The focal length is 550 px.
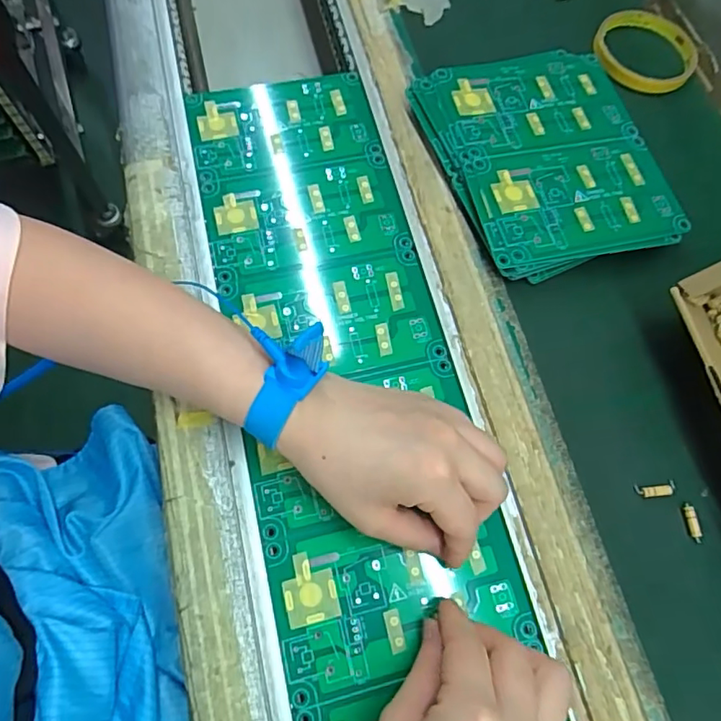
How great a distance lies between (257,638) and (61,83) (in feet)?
4.46

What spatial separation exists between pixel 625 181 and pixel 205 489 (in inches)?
13.50

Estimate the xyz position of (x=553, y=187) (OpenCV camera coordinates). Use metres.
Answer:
(0.131, -0.118, 0.373)

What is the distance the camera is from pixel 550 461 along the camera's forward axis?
32.4 centimetres

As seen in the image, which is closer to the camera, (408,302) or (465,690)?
(465,690)

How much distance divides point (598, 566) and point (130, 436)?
34.0 centimetres

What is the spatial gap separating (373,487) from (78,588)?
0.27 metres

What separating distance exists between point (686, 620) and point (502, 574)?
0.331ft

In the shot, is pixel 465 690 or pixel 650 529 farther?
pixel 650 529

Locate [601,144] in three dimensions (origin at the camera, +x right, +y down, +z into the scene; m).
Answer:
(0.172, -0.154, 0.391)

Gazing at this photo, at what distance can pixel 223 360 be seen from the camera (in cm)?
28.4

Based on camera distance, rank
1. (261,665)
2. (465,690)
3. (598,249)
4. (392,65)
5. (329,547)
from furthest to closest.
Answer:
(392,65), (598,249), (329,547), (261,665), (465,690)

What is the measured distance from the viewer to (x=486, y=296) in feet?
1.19

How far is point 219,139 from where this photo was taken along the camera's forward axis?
16.38 inches

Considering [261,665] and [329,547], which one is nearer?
[261,665]

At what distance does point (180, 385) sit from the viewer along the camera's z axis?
294mm

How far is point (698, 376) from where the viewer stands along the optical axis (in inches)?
13.38

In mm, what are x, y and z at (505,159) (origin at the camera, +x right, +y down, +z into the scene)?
(100, -138, 377)

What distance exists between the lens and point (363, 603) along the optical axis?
0.30 meters

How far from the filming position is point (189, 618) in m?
0.29

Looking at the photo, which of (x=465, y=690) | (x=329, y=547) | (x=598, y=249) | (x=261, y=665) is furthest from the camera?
(x=598, y=249)

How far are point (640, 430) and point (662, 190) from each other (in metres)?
0.17

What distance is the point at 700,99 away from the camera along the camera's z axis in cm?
44.1
